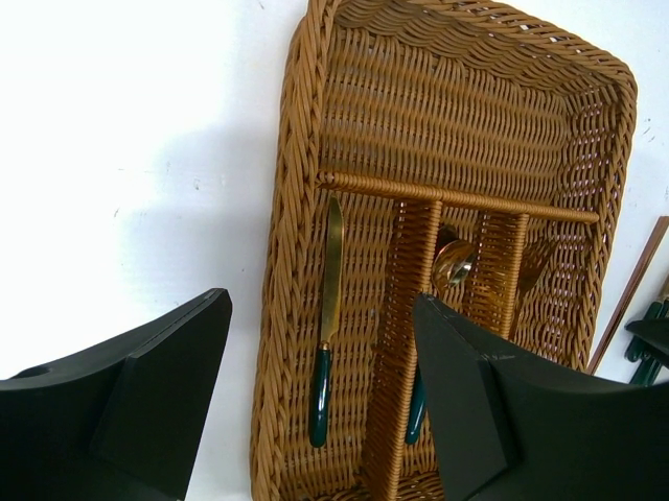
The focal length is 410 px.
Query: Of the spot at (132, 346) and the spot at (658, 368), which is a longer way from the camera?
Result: the spot at (658, 368)
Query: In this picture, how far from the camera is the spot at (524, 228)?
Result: 311 mm
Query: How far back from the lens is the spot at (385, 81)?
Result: 301 mm
